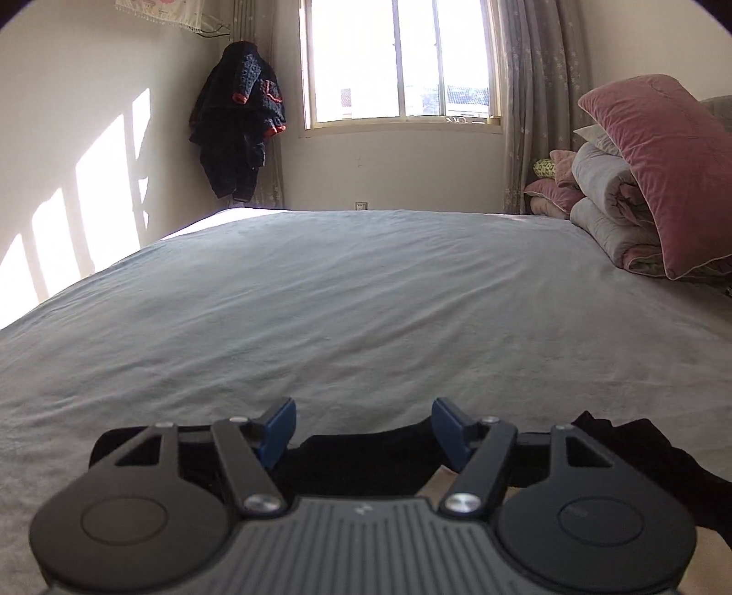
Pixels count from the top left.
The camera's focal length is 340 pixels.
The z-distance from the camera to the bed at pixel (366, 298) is 55cm.
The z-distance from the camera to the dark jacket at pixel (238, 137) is 186cm.
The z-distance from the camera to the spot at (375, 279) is 63cm.
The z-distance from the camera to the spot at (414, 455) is 25cm.
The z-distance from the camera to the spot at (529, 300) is 53cm.
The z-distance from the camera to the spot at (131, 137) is 140cm.
